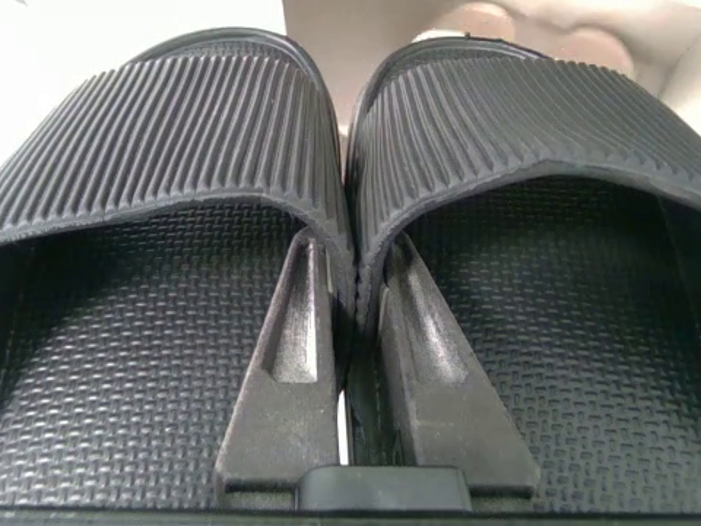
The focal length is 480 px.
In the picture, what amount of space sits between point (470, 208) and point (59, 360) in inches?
4.10

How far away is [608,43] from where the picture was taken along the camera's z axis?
52.4 cm

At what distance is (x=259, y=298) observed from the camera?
110mm

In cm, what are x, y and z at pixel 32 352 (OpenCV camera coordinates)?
(-7.0, 2.0, 10.1)

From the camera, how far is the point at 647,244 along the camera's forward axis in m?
0.124

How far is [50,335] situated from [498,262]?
0.352 feet

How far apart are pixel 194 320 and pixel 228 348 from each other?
0.011m

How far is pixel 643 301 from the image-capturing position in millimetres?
118

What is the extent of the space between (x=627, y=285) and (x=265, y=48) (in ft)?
0.386

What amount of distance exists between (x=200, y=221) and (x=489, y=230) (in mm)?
73

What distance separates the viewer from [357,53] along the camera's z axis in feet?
1.738

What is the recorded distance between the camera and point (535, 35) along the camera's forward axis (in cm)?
52.8

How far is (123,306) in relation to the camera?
109 mm

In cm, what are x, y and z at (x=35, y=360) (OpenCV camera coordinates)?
(-6.9, 2.1, 10.0)

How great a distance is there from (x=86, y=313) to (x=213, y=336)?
31 millimetres

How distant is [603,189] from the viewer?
0.130m

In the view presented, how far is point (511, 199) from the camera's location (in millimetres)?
128

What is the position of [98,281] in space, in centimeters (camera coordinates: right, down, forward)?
(-6.1, 0.4, 11.1)
